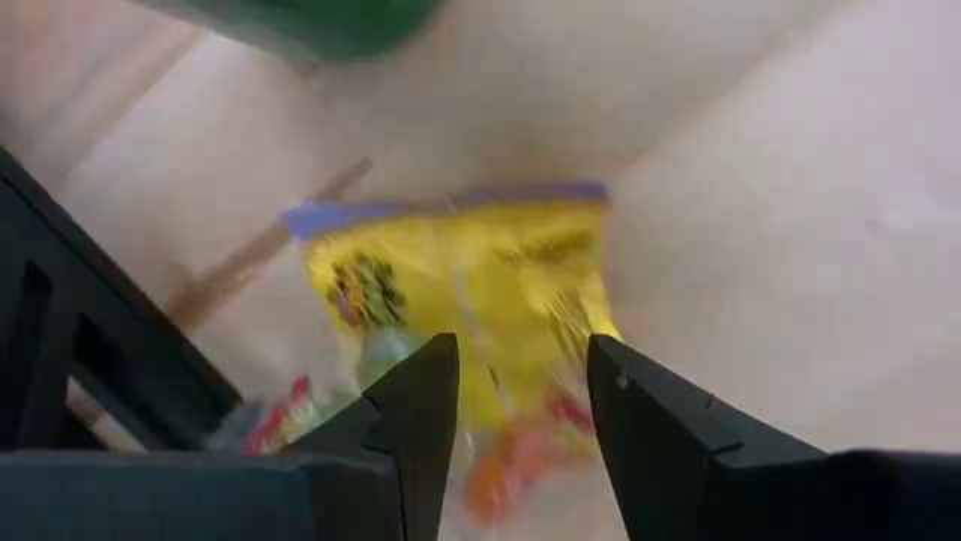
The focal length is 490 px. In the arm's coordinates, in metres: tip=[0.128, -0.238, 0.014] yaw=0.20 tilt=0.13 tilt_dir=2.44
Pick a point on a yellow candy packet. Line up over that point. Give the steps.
Yellow candy packet: pixel (467, 302)
Where the gripper would land: (528, 334)
Error right in the image ≈ -0.016 m
Error up in the image ≈ 0.008 m
Image right, in the arm's axes = (cos(yaw), sin(yaw)) = (cos(0.20), sin(0.20)) = (0.980, 0.199)
Image up, in the arm's axes = (-sin(yaw), cos(yaw)) = (-0.199, 0.980)
Move = error right × image right + error up × image up = -0.016 × (0.980, 0.199) + 0.008 × (-0.199, 0.980) = (-0.017, 0.005) m
Target = tip + move = (0.128, -0.238) + (-0.017, 0.005) = (0.111, -0.233) m
Length of the move = √((-0.017)² + 0.005²) = 0.018 m
Already lined up (within 0.02 m)? 0.018 < 0.02, so yes
